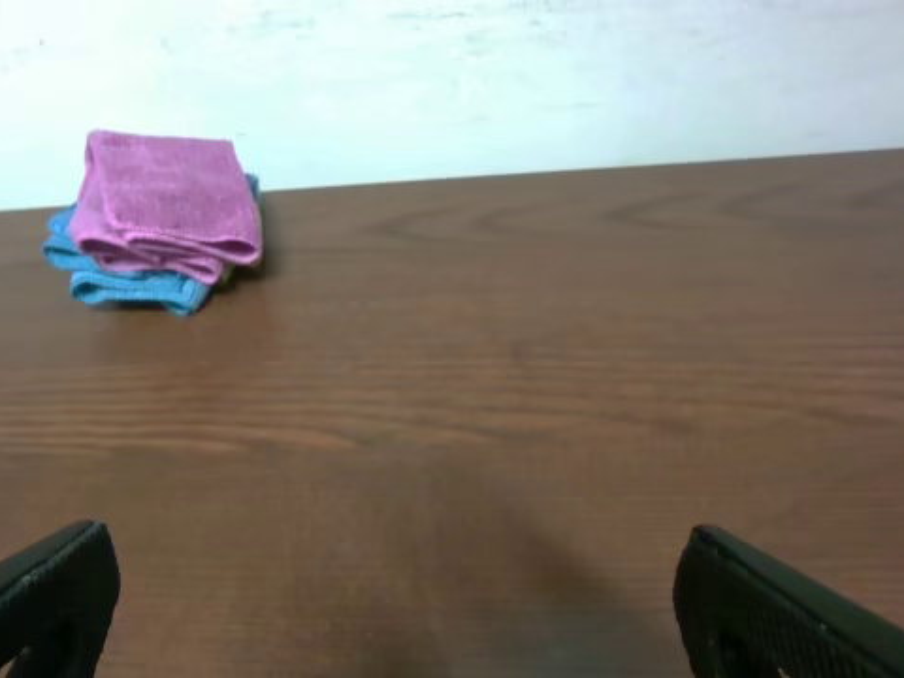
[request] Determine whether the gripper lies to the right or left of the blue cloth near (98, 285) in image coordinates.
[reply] right
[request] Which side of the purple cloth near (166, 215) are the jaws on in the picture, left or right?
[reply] right
